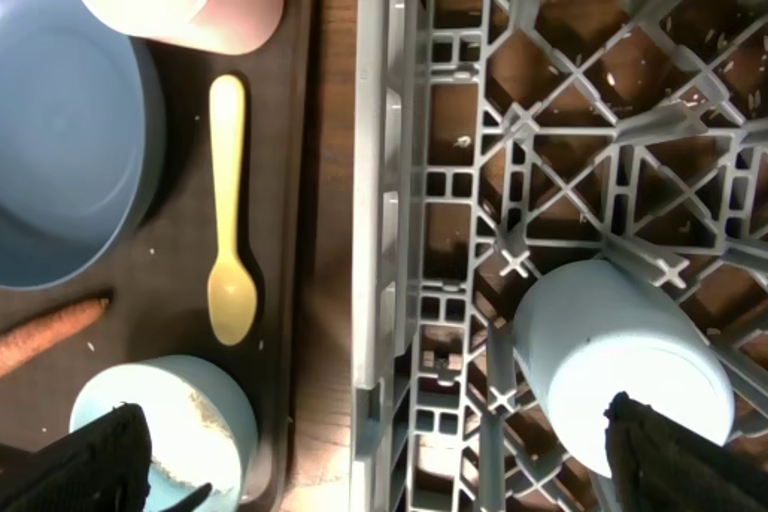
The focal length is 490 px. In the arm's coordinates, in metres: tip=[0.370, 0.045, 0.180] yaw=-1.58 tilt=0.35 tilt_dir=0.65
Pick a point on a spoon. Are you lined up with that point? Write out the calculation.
Spoon: at (231, 290)
Where the gripper would land: (441, 283)
Gap right in the image ≈ -0.129 m
Gap up in the image ≈ -0.011 m
Image right, in the arm's axes = (cos(yaw), sin(yaw)) = (cos(-1.58), sin(-1.58)) = (-0.009, -1.000)
Image up, in the arm's axes = (-sin(yaw), cos(yaw)) = (1.000, -0.009)
Move = gap right × image right + gap up × image up = -0.129 × (-0.009, -1.000) + (-0.011) × (1.000, -0.009) = (-0.010, 0.129) m
Goal = tip + move = (0.370, 0.045) + (-0.010, 0.129) = (0.360, 0.174) m
Distance to move = √((-0.010)² + 0.129²) = 0.129 m
Lined up (within 0.02 m)? 0.129 ≥ 0.02, so no
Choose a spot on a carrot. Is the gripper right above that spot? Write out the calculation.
Carrot: at (36, 336)
Where the gripper would land: (441, 283)
Gap right in the image ≈ -0.270 m
Gap up in the image ≈ -0.047 m
Image right, in the arm's axes = (cos(yaw), sin(yaw)) = (cos(-1.58), sin(-1.58)) = (-0.009, -1.000)
Image up, in the arm's axes = (-sin(yaw), cos(yaw)) = (1.000, -0.009)
Move = gap right × image right + gap up × image up = -0.270 × (-0.009, -1.000) + (-0.047) × (1.000, -0.009) = (-0.045, 0.270) m
Goal = tip + move = (0.370, 0.045) + (-0.045, 0.270) = (0.325, 0.315) m
Distance to move = √((-0.045)² + 0.270²) = 0.274 m
Lined up (within 0.02 m)? 0.274 ≥ 0.02, so no
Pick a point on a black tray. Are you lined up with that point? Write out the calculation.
Black tray: at (152, 270)
Where the gripper would land: (441, 283)
Gap right in the image ≈ -0.190 m
Gap up in the image ≈ -0.003 m
Image right, in the arm's axes = (cos(yaw), sin(yaw)) = (cos(-1.58), sin(-1.58)) = (-0.009, -1.000)
Image up, in the arm's axes = (-sin(yaw), cos(yaw)) = (1.000, -0.009)
Move = gap right × image right + gap up × image up = -0.190 × (-0.009, -1.000) + (-0.003) × (1.000, -0.009) = (-0.001, 0.190) m
Goal = tip + move = (0.370, 0.045) + (-0.001, 0.190) = (0.369, 0.235) m
Distance to move = √((-0.001)² + 0.190²) = 0.190 m
Lined up (within 0.02 m)? 0.190 ≥ 0.02, so no
